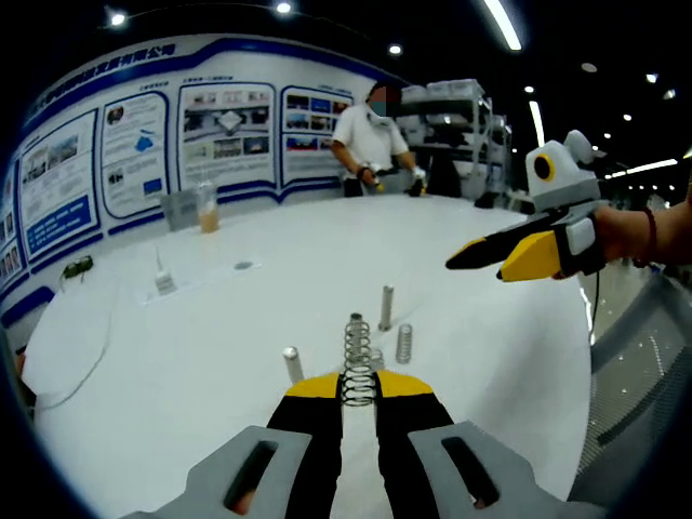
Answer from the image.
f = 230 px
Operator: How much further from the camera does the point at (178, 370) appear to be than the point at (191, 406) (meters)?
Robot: 0.04
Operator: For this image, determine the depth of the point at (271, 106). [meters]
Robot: 1.74
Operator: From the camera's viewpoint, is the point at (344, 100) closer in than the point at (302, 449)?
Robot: No
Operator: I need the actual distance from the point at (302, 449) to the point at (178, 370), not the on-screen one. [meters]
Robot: 0.24
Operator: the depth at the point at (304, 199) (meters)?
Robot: 2.42
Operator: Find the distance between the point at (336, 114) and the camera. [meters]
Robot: 2.25
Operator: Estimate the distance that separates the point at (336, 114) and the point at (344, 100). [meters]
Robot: 0.23
